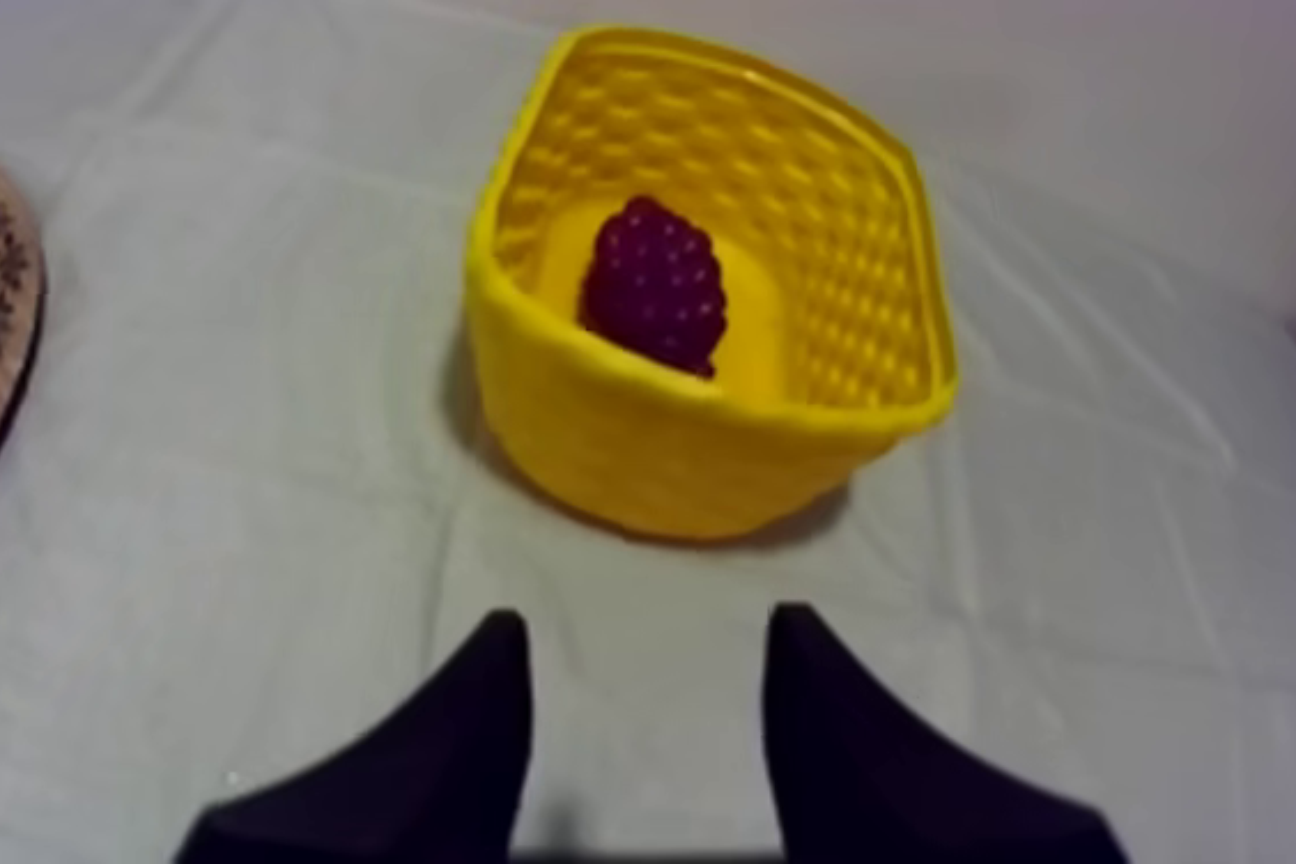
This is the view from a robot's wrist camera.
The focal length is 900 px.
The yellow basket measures 17.1 cm across.
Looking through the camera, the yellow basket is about 30.0 cm away.
